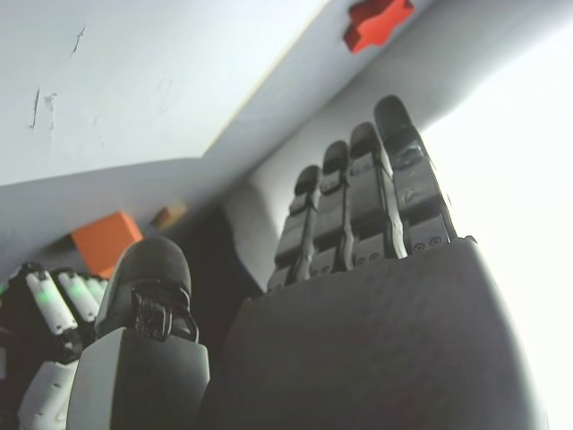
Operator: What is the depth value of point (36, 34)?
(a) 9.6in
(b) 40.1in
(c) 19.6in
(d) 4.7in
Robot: d
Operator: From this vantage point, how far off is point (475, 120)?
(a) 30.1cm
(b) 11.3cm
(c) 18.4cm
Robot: a
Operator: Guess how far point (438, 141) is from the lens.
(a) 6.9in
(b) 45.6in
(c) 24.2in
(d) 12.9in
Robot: d
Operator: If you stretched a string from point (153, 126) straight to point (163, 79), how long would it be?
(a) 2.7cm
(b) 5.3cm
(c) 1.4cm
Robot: b
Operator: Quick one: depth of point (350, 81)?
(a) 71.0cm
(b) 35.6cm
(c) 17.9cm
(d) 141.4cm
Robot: b
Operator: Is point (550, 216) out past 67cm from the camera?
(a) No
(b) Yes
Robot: a
